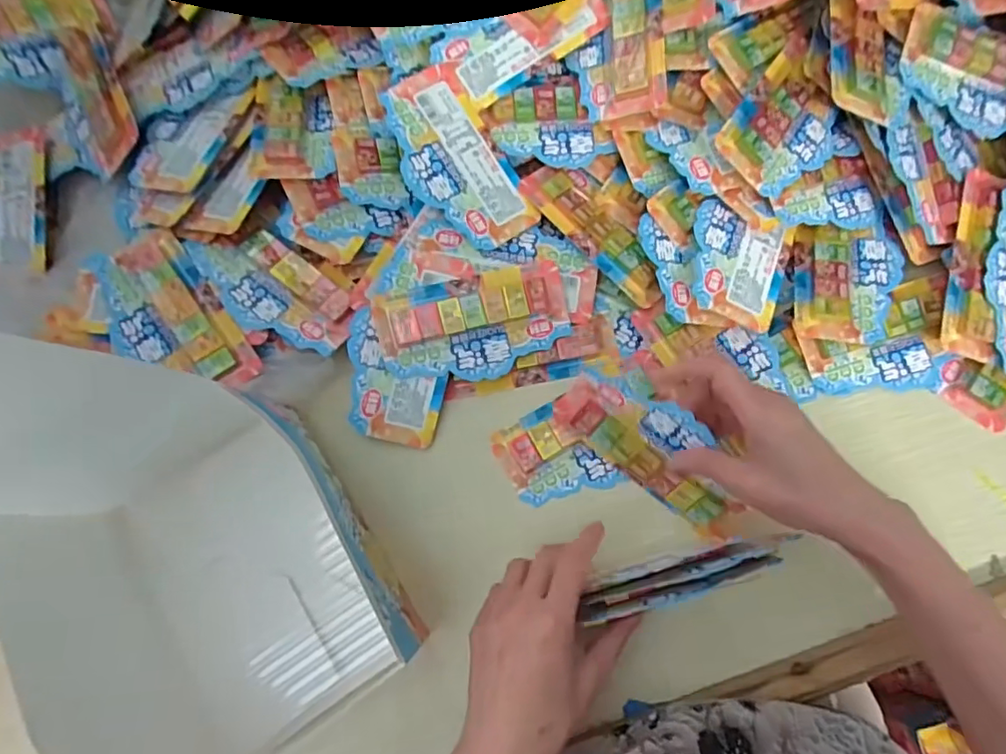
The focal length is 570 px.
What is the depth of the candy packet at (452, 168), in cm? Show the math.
Edge pixels: (403, 80), (501, 245)
Physical span ≈ 15.2 cm
Span in pixels = √((501 − 403)² + (245 − 80)²) = 192 px
Depth = focal length × physical span ÷ span in pixels = 570 × 15.2 ÷ 192 = 45.1 cm
